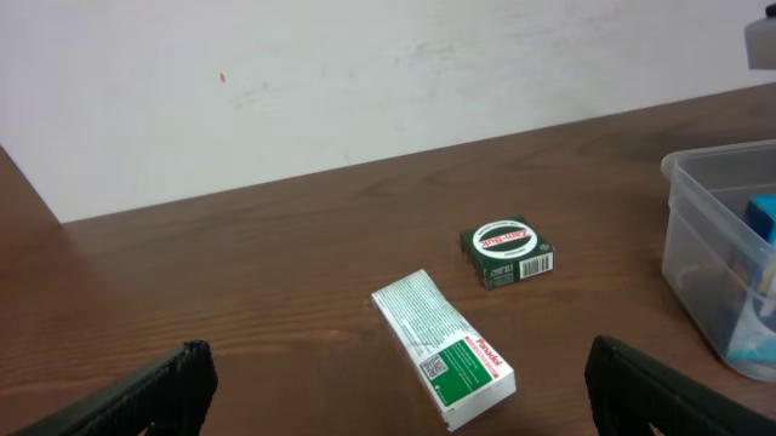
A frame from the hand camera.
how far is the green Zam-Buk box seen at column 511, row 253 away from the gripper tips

approx. 261 mm

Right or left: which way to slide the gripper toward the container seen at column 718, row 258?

right

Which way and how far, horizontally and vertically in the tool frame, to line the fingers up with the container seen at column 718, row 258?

right by 196 mm; down by 51 mm

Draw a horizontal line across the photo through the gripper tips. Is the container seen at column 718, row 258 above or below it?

above

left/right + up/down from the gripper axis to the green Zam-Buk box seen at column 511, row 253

right by 102 mm; down by 102 mm

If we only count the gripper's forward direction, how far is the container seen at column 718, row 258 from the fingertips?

approx. 128 mm

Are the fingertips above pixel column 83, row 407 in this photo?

yes

